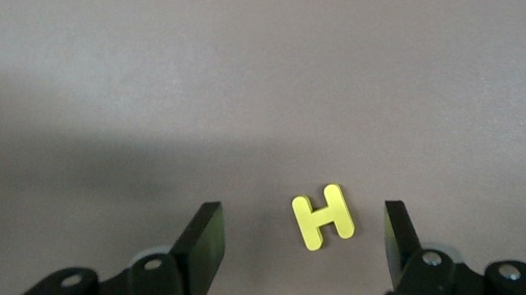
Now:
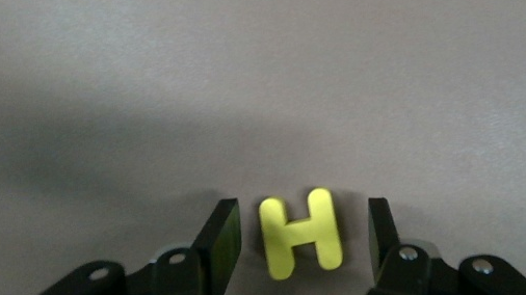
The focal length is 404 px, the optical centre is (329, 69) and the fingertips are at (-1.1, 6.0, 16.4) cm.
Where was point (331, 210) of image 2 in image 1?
[341, 198]
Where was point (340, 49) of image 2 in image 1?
[329, 81]
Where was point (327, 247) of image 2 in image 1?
[342, 224]
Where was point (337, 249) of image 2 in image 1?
[350, 224]
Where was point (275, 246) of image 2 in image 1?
[307, 228]
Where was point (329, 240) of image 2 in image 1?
[343, 219]
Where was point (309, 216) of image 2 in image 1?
[327, 205]
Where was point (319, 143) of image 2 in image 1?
[324, 152]
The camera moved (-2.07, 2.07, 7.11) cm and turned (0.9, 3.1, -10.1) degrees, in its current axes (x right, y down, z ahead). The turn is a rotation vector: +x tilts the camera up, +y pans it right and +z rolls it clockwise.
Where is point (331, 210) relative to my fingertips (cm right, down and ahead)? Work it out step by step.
Match in image 1: (341, 198)
Lens distortion: small
Corrected for the turn = (341, 198) rotated by (-0.9, -3.1, 10.1) degrees = (296, 203)
Parallax in x = 296 - 331 = -35 px
Pixels from centre = 296 - 329 = -33 px
Depth = (focal length · move right - pixels from centre · move ahead) / parallax = (404 · (-2.07) - (-33) · 7.11) / (-35) = (-836.28 - (-234.63)) / (-35) = -601.65 / (-35) = 17.2 cm
Right of the camera = (x - centre x) · depth / focal length = (331 - 329) · 17.2 / 404 = 0.1 cm
Down from the camera = (y - centre y) · depth / focal length = (210 - 69) · 17.2 / 404 = 6.0 cm
From the fingertips = (right, down, depth) - fingertips = (0.1, 6.0, 17.2) - (-1.1, 6.0, 16.4) = (1.2, 0.0, 0.8) cm
If I closed now, would that point be between the fingertips? maybe
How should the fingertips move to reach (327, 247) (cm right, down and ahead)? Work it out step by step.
Match in image 1: (342, 224)
Lens distortion: small
Corrected for the turn = (342, 224) rotated by (-0.9, -3.1, 10.1) degrees = (292, 229)
Parallax in x = 292 - 327 = -35 px
Pixels from centre = 292 - 329 = -37 px
Depth = (focal length · move right - pixels from centre · move ahead) / parallax = (404 · (-2.07) - (-37) · 7.11) / (-35) = (-836.28 - (-263.07)) / (-35) = -573.21 / (-35) = 16.4 cm
Right of the camera = (x - centre x) · depth / focal length = (327 - 329) · 16.4 / 404 = -0.1 cm
Down from the camera = (y - centre y) · depth / focal length = (247 - 69) · 16.4 / 404 = 7.2 cm
From the fingertips = (right, down, depth) - fingertips = (-0.1, 7.2, 16.4) - (-1.1, 6.0, 16.4) = (1.0, 1.2, 0.0) cm
If I closed now, would that point be between the fingertips? maybe
